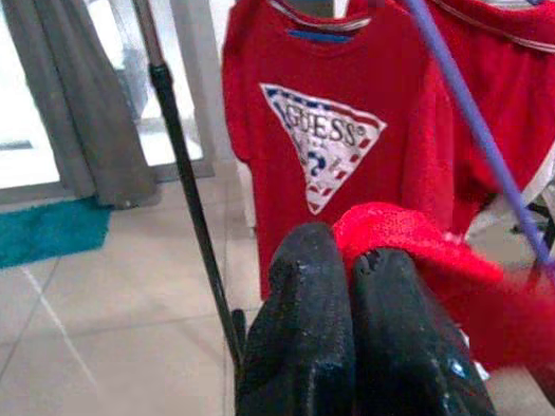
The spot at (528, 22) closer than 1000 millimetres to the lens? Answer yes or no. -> Yes.
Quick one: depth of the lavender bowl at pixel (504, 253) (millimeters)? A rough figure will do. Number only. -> Not in view.
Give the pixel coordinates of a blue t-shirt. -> No blue t-shirt visible.
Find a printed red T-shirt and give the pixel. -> (322, 135)
